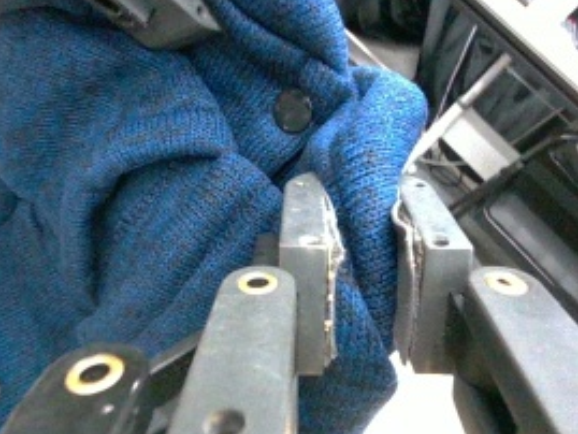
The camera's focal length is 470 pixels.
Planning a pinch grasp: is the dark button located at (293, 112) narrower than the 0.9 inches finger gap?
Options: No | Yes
Yes
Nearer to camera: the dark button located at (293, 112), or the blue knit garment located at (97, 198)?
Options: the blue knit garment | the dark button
the blue knit garment
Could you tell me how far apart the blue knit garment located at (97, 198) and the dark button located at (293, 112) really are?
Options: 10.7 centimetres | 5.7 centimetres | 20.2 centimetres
5.7 centimetres
